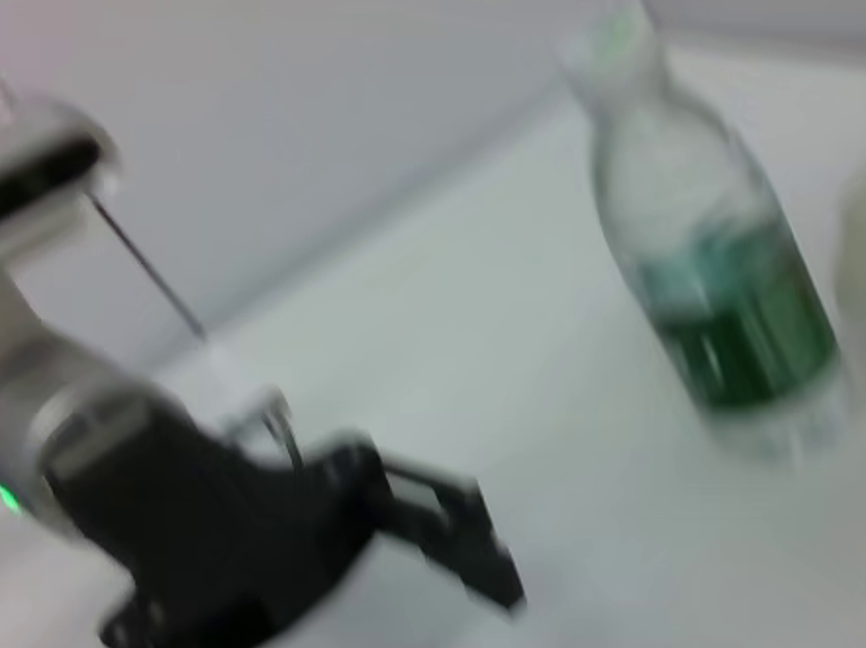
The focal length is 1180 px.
gripper opening for the bottle: 5.8 cm
